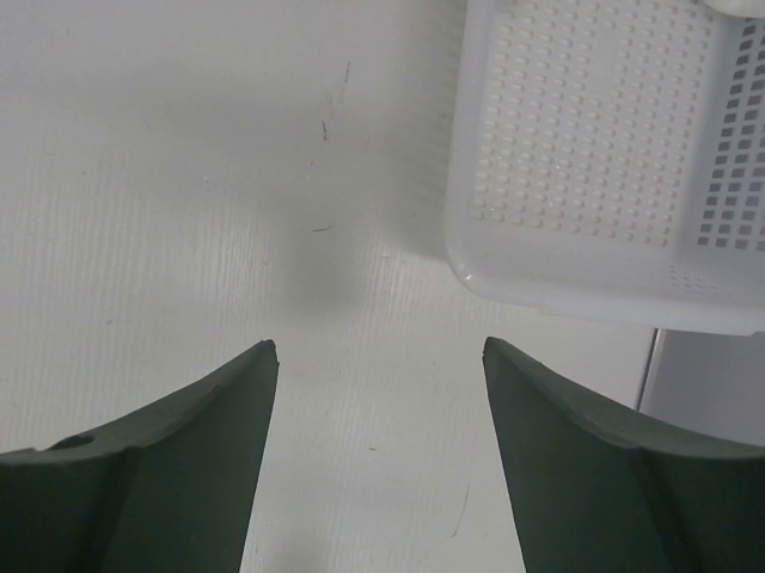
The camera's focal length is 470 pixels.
The distance from the camera to the white basket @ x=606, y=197 is 359 mm.
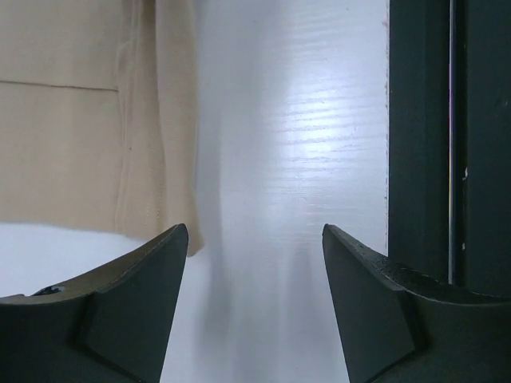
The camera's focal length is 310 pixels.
The distance from the camera to the tan cloth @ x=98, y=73 is 218 mm.
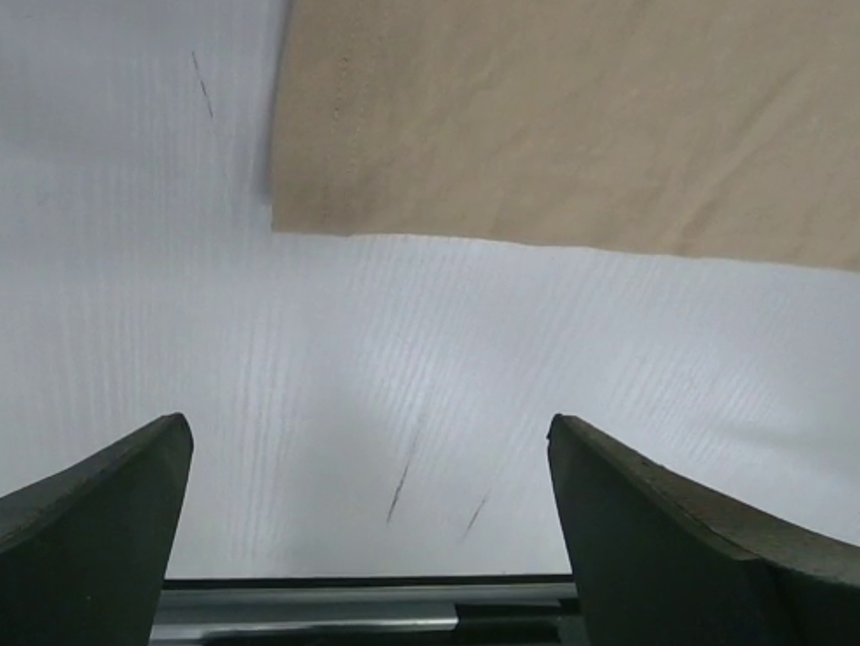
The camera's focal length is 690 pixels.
The distance from the camera to the tan cloth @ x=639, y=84 is 189 mm.
